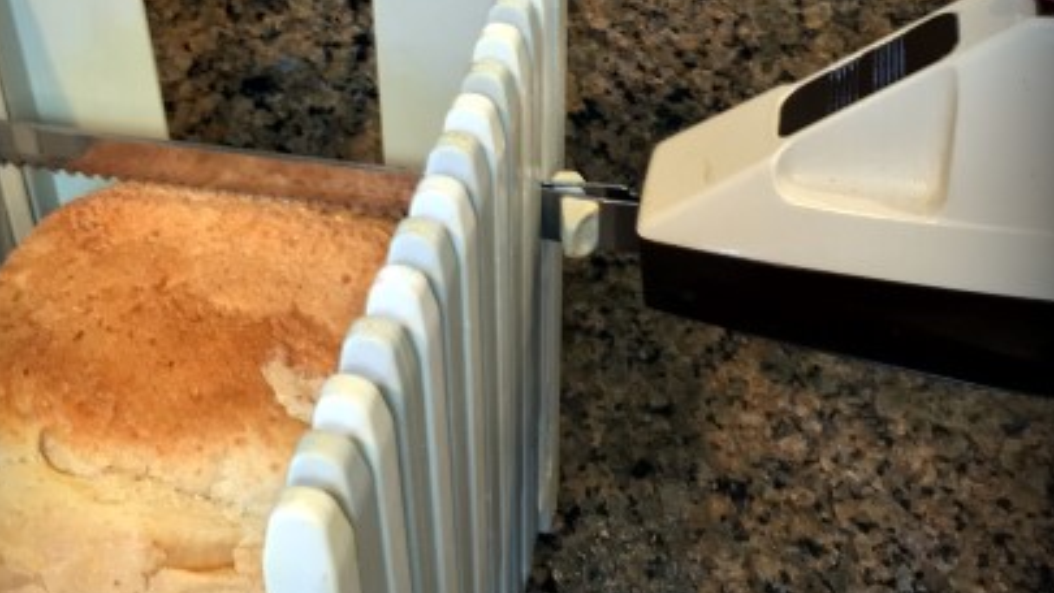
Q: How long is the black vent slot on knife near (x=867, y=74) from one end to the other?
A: roughly 5.0 centimeters
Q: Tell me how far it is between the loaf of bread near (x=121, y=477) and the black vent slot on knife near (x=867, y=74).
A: roughly 21.2 centimeters
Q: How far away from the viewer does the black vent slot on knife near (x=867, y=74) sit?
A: roughly 62.4 centimeters
